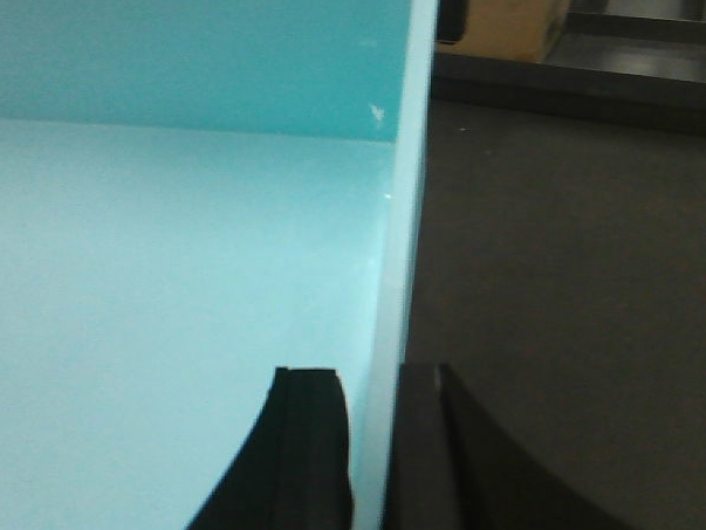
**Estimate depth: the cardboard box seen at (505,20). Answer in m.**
0.800 metres.

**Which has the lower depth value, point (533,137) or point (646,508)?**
Point (646,508).

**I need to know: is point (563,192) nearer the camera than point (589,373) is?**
No.

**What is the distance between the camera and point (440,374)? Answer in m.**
0.109 metres.

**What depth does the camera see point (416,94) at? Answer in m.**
0.138 metres.

